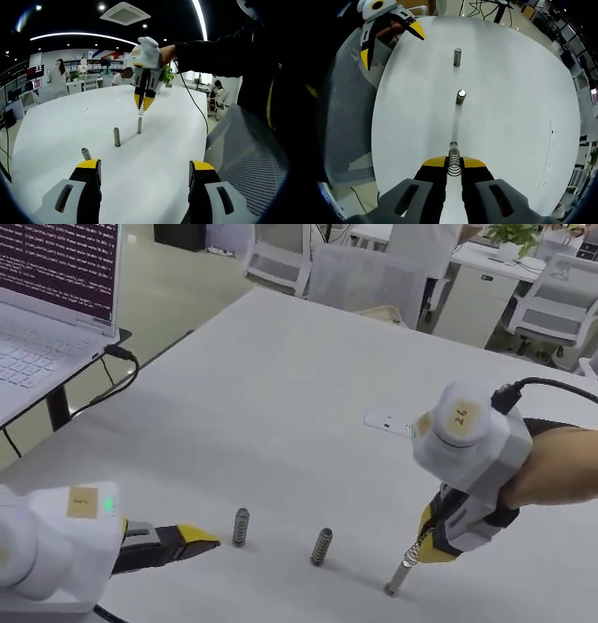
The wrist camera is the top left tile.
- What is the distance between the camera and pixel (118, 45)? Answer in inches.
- 188.9in
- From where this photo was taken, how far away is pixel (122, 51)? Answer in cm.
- 550.9cm
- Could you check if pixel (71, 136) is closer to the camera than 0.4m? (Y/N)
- Y
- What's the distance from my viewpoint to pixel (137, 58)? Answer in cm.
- 19.3cm
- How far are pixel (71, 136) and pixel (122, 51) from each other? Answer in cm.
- 697.2cm
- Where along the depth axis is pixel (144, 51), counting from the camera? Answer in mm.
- 186mm
